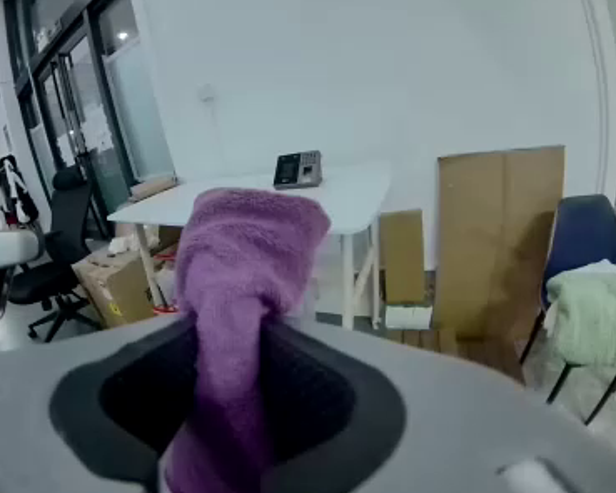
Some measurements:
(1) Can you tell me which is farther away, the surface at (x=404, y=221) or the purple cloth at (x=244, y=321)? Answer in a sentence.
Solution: Of the surface at (x=404, y=221) and the purple cloth at (x=244, y=321), the more distant from the viewpoint is the surface at (x=404, y=221).
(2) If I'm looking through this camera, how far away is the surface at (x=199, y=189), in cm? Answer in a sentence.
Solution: The distance between the lens and the surface at (x=199, y=189) is 112.7 centimeters.
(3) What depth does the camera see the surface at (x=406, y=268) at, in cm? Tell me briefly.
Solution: The surface at (x=406, y=268) is at a depth of 131.4 centimeters.
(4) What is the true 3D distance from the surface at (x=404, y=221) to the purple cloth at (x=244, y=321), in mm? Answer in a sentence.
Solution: In the real scene, the surface at (x=404, y=221) and the purple cloth at (x=244, y=321) are separated by 1240 millimeters, point to point.
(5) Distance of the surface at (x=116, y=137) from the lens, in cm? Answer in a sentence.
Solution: From where the picture was taken, the surface at (x=116, y=137) is about 169.6 centimeters away.
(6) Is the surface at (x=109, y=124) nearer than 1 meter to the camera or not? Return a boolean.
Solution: false
